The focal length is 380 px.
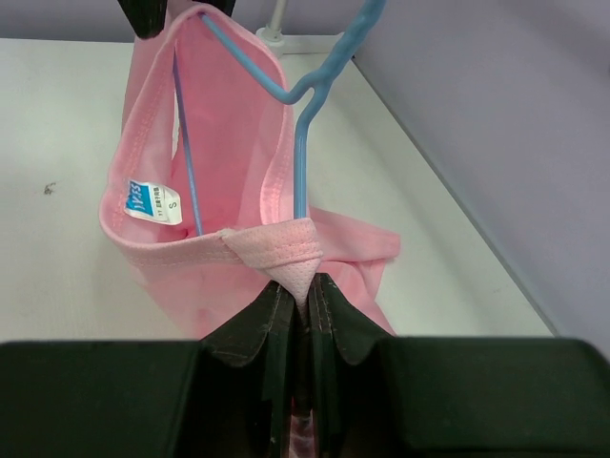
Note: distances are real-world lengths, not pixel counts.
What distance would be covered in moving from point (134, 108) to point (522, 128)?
539 mm

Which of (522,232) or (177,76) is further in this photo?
(522,232)

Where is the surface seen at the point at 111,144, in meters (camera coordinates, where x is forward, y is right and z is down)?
(0.474, -0.242, -0.105)

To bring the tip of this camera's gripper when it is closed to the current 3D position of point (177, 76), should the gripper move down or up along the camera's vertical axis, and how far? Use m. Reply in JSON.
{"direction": "up", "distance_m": 0.106}

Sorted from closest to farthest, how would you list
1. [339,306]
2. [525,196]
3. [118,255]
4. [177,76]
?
[339,306] < [177,76] < [118,255] < [525,196]

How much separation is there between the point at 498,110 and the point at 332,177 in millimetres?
273

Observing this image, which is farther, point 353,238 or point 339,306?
point 353,238

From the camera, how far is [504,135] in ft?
1.85

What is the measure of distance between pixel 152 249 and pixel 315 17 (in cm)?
75.3

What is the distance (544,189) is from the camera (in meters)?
0.53

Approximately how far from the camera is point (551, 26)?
19.04 inches

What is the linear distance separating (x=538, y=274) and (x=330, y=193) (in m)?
0.33

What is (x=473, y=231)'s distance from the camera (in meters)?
0.59

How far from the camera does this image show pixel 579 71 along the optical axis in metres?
0.47

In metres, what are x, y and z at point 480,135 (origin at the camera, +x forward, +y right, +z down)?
(0.595, 0.286, -0.146)

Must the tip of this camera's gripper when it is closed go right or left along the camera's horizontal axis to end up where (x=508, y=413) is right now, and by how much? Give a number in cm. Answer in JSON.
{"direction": "right", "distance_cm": 1.6}

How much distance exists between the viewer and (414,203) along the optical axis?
0.58 m

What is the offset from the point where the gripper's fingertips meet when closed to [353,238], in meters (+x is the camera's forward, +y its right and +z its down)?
(0.356, 0.069, -0.007)

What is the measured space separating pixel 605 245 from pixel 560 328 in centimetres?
13.6

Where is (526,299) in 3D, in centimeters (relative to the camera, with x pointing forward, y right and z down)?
(54.4, 32.9, 10.5)

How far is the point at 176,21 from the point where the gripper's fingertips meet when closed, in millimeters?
148

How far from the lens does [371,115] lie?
0.69 m

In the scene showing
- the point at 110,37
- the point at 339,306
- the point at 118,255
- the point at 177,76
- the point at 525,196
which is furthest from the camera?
the point at 110,37

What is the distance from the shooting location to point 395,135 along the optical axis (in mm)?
674

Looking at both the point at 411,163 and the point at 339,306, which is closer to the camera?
the point at 339,306

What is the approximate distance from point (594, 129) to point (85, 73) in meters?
0.69

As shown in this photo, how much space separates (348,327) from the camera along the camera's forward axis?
8.6cm
